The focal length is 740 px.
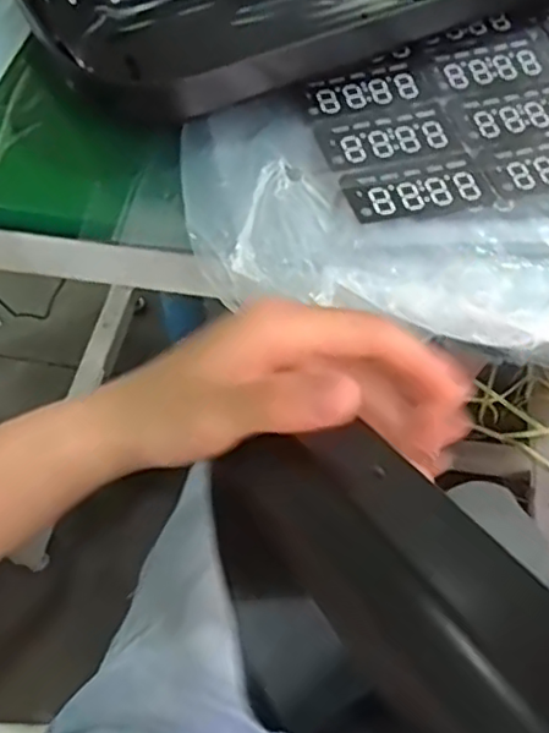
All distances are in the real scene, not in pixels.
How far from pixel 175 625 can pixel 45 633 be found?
707 mm

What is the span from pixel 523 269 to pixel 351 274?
10.7cm

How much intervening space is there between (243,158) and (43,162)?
131mm

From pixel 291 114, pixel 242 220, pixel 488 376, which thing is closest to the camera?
pixel 242 220

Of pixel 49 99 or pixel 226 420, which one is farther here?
pixel 49 99

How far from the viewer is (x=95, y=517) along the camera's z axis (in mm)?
1144

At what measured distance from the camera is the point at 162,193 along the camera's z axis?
482 mm

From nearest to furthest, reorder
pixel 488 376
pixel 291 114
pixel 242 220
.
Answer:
1. pixel 242 220
2. pixel 291 114
3. pixel 488 376

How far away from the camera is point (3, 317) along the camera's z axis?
4.697 feet

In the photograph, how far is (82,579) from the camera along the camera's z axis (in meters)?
1.121

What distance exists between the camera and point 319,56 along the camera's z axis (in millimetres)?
496

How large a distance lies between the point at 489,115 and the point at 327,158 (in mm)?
121

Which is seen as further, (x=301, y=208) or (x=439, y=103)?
(x=439, y=103)

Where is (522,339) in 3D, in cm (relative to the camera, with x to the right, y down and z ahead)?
(13.9, -1.5, 40.3)

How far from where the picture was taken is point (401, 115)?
1.650 ft

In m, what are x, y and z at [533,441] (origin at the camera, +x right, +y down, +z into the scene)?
(0.420, 0.120, 1.160)

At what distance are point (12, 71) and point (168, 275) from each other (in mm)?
189

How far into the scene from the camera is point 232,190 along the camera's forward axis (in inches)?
18.28

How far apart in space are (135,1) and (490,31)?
267mm

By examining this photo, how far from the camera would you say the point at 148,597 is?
533 millimetres

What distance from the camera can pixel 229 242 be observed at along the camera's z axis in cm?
43.7

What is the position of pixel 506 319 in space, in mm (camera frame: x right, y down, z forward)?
(129, -26, 403)

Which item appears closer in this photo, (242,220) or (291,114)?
(242,220)
